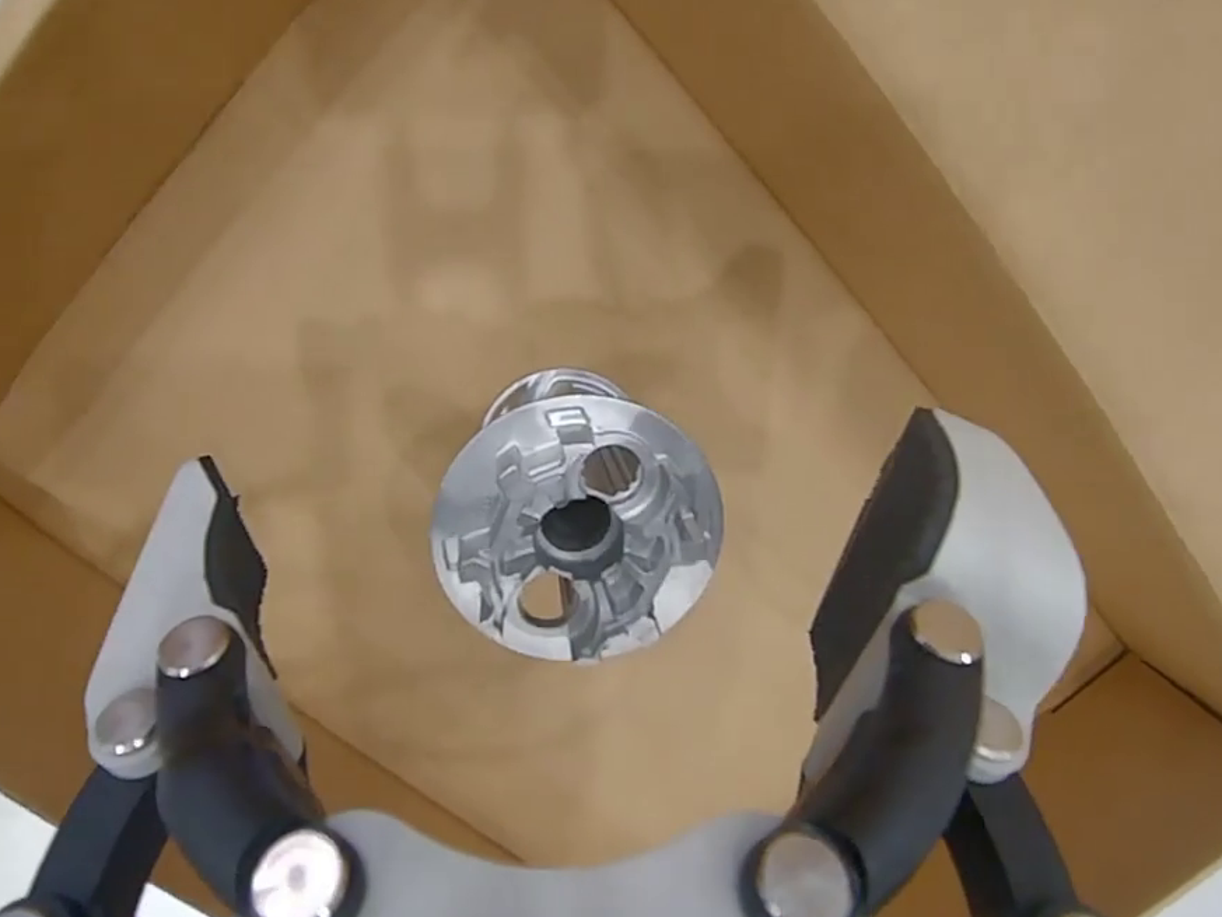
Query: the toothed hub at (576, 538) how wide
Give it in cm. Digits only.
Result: 5.5
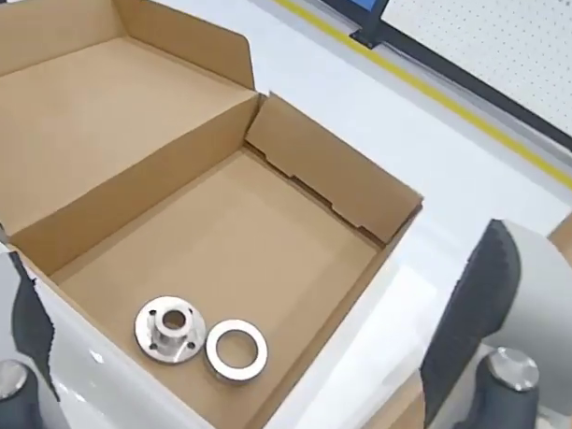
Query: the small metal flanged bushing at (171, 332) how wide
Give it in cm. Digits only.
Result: 4.9
